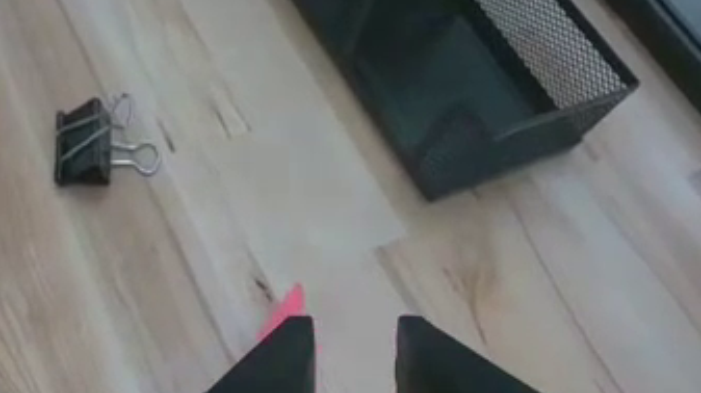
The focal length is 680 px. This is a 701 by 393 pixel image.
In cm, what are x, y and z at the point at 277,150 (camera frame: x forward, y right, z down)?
(29.8, -3.3, -2.0)

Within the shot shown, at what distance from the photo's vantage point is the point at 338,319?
0.265 m

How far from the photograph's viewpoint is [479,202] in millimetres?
323

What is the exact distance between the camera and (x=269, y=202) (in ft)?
0.925

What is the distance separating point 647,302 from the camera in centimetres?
32.7

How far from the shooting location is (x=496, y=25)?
383 mm

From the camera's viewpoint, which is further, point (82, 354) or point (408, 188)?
point (408, 188)

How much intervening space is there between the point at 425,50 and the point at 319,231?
13.3 centimetres

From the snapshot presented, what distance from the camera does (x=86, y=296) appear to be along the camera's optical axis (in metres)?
0.234

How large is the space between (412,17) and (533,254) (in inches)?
5.41

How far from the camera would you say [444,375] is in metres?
0.083

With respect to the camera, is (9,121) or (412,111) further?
(412,111)

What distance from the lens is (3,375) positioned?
0.210 m

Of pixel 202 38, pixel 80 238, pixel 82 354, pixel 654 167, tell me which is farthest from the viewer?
pixel 654 167

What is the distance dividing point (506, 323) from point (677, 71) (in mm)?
225

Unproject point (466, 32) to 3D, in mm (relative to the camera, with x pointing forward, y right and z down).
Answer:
(384, 63, -91)

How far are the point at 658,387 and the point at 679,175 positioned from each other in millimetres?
132

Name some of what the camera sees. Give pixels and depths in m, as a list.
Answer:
- black clip (86, 142): 0.255 m
